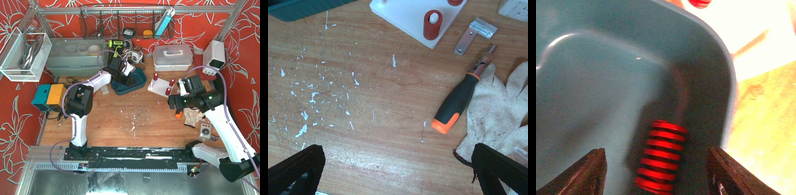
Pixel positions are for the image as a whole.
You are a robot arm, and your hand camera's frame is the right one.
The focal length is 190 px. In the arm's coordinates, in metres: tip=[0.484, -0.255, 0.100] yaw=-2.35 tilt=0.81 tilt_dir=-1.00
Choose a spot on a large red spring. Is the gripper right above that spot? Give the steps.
Large red spring: at (660, 158)
Where the gripper would land: (636, 156)
Gap right in the image ≈ 0.015 m
Gap up in the image ≈ -0.001 m
Image right, in the arm's axes = (cos(yaw), sin(yaw)) = (cos(-2.35), sin(-2.35)) = (-0.703, -0.711)
Image up, in the arm's axes = (-sin(yaw), cos(yaw)) = (0.711, -0.703)
Move = gap right × image right + gap up × image up = 0.015 × (-0.703, -0.711) + (-0.001) × (0.711, -0.703) = (-0.011, -0.010) m
Target = tip + move = (0.484, -0.255) + (-0.011, -0.010) = (0.473, -0.265) m
Distance to move = √((-0.011)² + (-0.010)²) = 0.015 m
Lined up (within 0.02 m)? 0.015 < 0.02, so yes
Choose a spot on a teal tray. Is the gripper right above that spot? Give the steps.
Teal tray: at (591, 67)
Where the gripper would land: (636, 156)
Gap right in the image ≈ -0.045 m
Gap up in the image ≈ 0.077 m
Image right, in the arm's axes = (cos(yaw), sin(yaw)) = (cos(-2.35), sin(-2.35)) = (-0.703, -0.711)
Image up, in the arm's axes = (-sin(yaw), cos(yaw)) = (0.711, -0.703)
Move = gap right × image right + gap up × image up = -0.045 × (-0.703, -0.711) + 0.077 × (0.711, -0.703) = (0.086, -0.022) m
Target = tip + move = (0.484, -0.255) + (0.086, -0.022) = (0.570, -0.277) m
Distance to move = √(0.086² + (-0.022)²) = 0.089 m
Lined up (within 0.02 m)? 0.089 ≥ 0.02, so no
